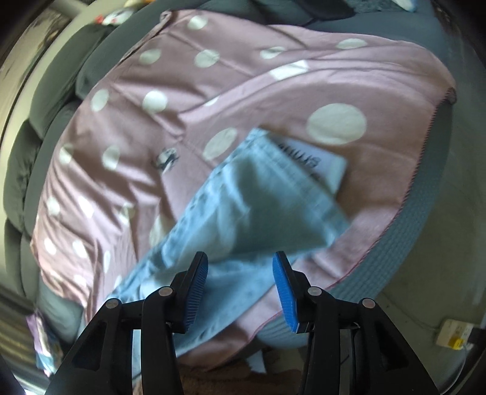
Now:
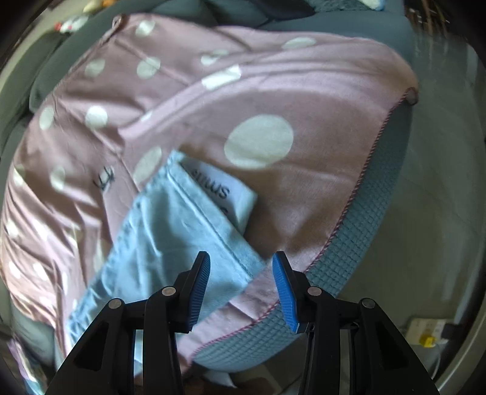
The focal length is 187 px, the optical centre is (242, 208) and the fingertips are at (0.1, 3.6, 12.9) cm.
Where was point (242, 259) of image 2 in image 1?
[330, 219]
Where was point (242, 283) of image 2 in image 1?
[328, 240]
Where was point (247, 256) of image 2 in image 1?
[335, 216]
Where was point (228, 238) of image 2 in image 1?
[318, 201]
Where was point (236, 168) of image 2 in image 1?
[322, 144]
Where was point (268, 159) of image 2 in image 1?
[348, 138]
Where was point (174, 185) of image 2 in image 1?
[260, 156]
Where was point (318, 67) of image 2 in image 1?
[377, 67]
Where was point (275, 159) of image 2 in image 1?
[354, 138]
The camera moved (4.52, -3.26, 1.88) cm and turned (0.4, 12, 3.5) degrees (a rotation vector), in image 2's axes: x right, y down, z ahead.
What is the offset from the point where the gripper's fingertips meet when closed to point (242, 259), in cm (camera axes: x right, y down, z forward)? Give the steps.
In image 1: (330, 219)
Lens distortion: too large to triangulate
Depth ≈ 13.5 cm
Right of the camera = (x - centre x) * depth / focal length = (242 - 242) * 13.5 / 187 = 0.0 cm
Down from the camera = (y - centre y) * depth / focal length = (259 - 208) * 13.5 / 187 = 3.7 cm
From the fingertips = (right, down, depth) - fingertips = (0.0, 3.7, 13.5) - (0.1, 3.6, 12.9) = (-0.1, 0.1, 0.6) cm
Is that point where the fingertips would close? maybe
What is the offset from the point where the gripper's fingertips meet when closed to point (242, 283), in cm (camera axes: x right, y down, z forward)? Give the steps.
In image 1: (328, 240)
Lens distortion: too large to triangulate
Depth ≈ 13.5 cm
Right of the camera ≈ 0.0 cm
Down from the camera ≈ 5.7 cm
From the fingertips = (right, down, depth) - fingertips = (0.0, 5.7, 13.5) - (0.1, 3.6, 12.9) = (-0.1, 2.1, 0.6) cm
Is that point where the fingertips would close? no
